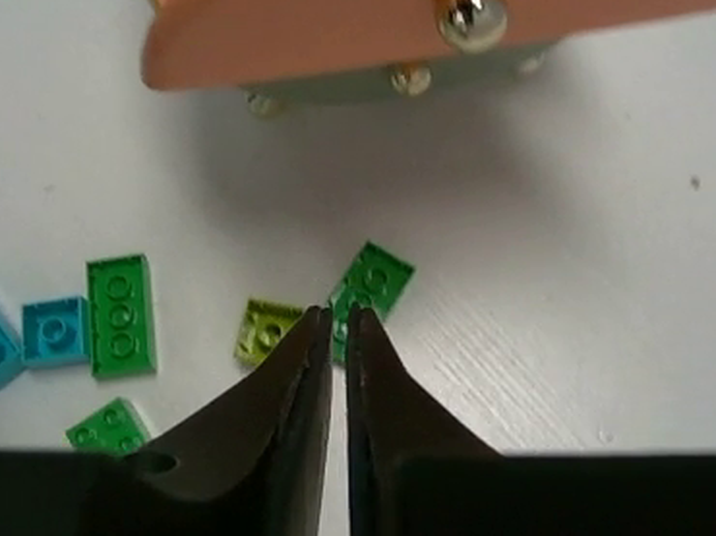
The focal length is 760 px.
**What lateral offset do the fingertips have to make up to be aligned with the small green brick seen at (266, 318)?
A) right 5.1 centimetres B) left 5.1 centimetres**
B

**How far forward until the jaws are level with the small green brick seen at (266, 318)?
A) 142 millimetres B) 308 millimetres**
A

